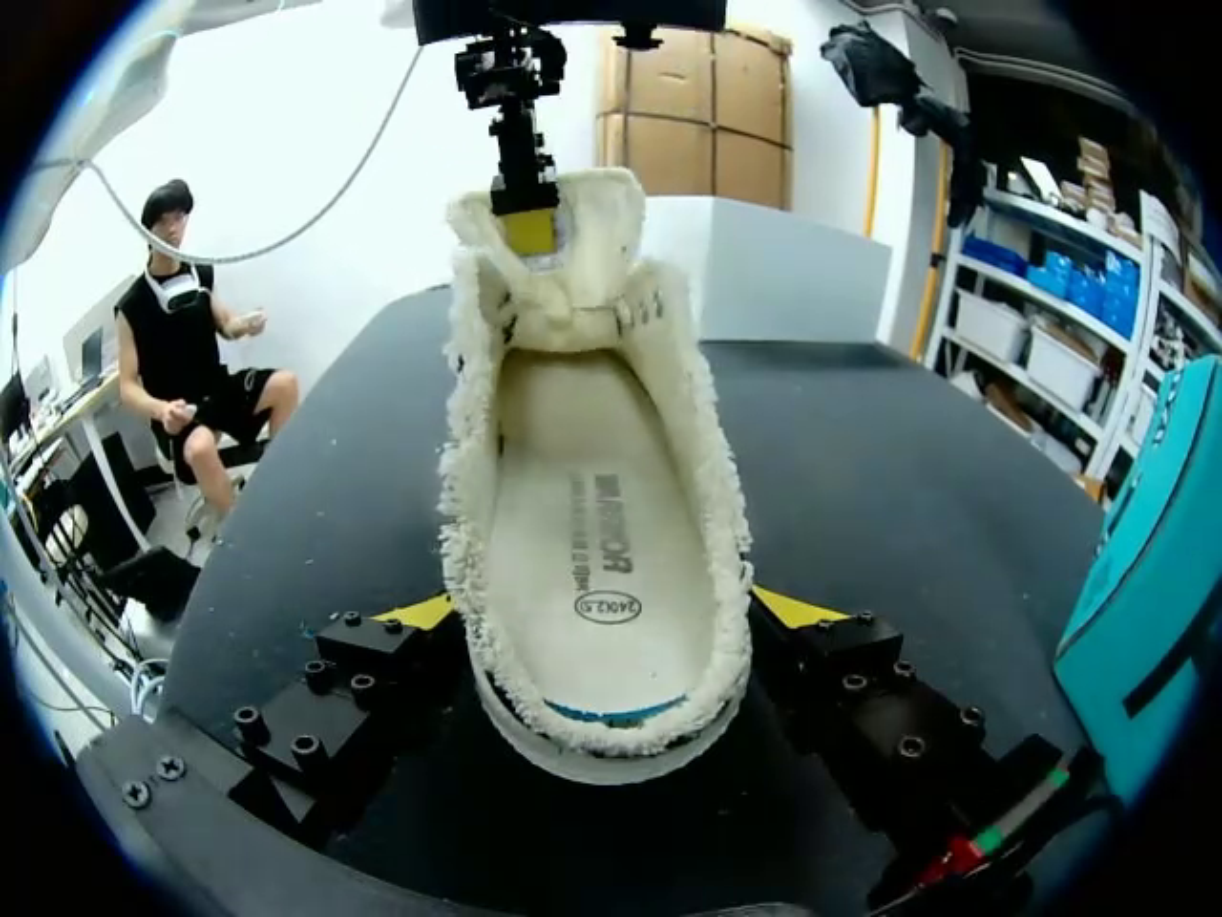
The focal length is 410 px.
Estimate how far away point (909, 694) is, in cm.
5.1
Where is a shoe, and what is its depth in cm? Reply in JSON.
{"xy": [596, 539], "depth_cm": 12.0}
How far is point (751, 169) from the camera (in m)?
1.241
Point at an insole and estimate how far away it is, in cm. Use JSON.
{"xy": [600, 591], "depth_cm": 10.5}
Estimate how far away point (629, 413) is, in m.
0.161
